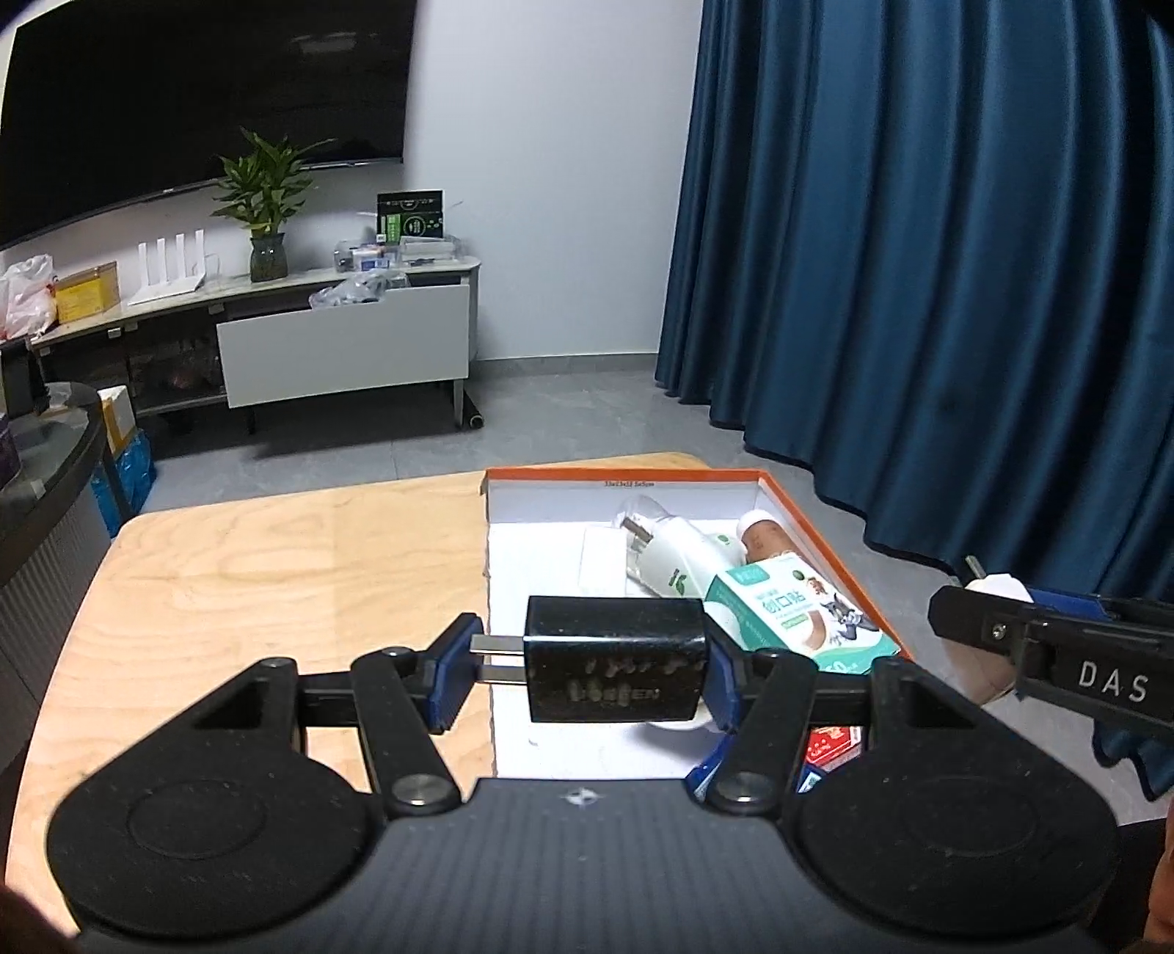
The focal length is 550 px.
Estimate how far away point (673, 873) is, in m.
0.046
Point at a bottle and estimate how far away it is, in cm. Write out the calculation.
Pixel: (674, 558)
Endpoints: (647, 588), (689, 522)
Size in pixels = √((689 − 647)² + (588 − 522)²) = 78 px
True size ≈ 5.4 cm
Depth = focal length × true size ÷ size in pixels = 550 × 5.4 ÷ 78 = 38.1 cm
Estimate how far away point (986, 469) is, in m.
0.902
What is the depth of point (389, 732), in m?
0.072
